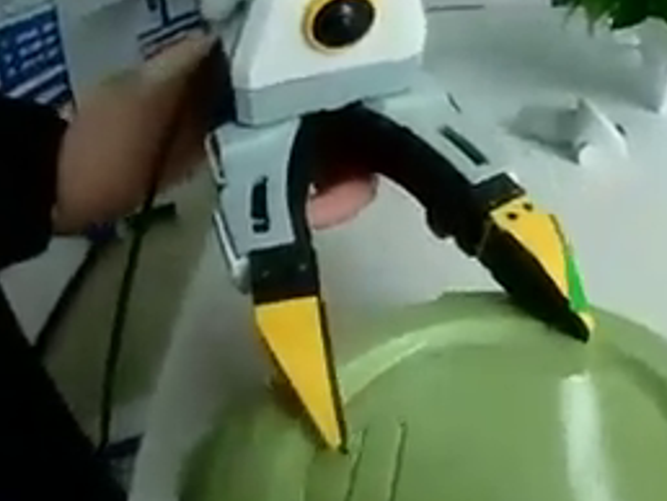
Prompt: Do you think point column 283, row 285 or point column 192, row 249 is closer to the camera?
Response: point column 283, row 285

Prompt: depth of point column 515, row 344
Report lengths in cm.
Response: 18.3

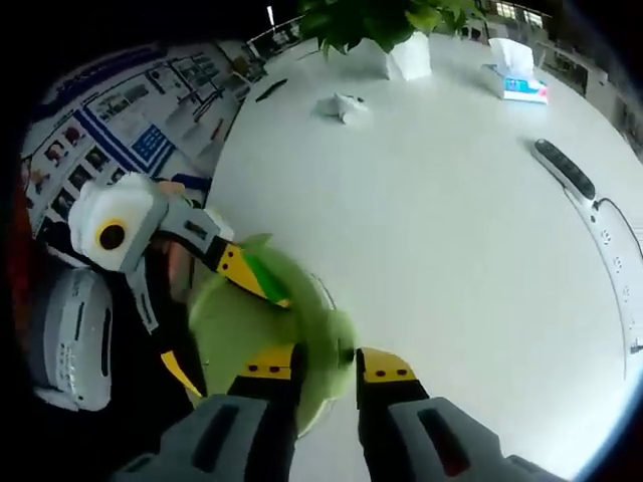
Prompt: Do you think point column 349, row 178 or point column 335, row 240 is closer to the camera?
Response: point column 335, row 240

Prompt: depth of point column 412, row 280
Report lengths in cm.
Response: 18.3

